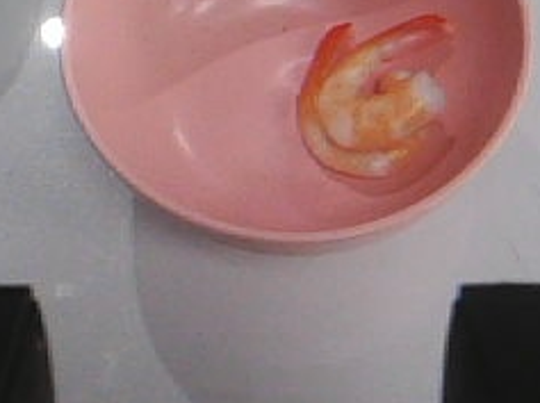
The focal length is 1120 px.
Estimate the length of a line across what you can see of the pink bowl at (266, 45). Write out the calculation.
Real span ~ 13.1 cm
Opposite edges: (64, 45), (527, 45)
Span in the image = 527 - 64 = 463 px
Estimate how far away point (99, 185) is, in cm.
36.3
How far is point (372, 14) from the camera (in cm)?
37.0
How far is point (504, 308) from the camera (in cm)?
10.9
